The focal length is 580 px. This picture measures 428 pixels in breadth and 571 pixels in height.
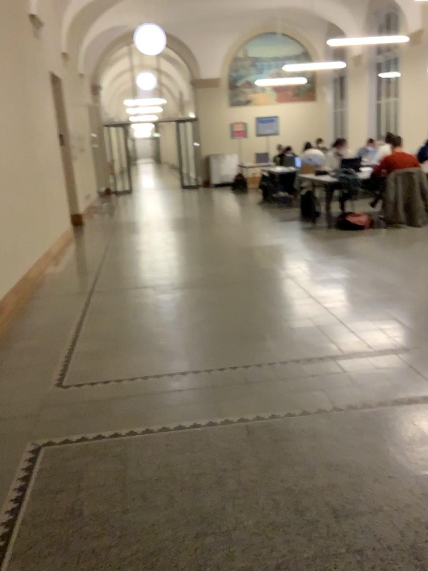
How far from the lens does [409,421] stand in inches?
114

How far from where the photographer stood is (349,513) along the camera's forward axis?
86.5 inches

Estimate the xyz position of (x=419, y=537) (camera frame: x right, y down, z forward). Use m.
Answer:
(0.73, 0.89, 2.04)

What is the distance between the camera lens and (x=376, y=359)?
3.71m

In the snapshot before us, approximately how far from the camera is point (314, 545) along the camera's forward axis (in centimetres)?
203

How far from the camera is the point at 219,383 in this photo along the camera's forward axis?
349 cm

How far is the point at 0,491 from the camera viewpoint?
2.49 m

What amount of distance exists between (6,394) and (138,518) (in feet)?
5.36

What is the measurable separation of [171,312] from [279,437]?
90.1 inches

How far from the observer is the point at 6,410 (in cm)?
331

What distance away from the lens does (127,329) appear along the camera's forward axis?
4.59 metres

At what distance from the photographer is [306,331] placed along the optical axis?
4.31m

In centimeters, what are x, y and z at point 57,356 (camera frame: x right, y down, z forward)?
(-112, 50, 411)

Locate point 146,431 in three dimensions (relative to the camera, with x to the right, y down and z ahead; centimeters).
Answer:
(-34, 75, 295)

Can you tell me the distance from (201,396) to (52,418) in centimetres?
83

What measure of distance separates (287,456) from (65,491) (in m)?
0.99

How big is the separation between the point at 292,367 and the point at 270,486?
132 cm
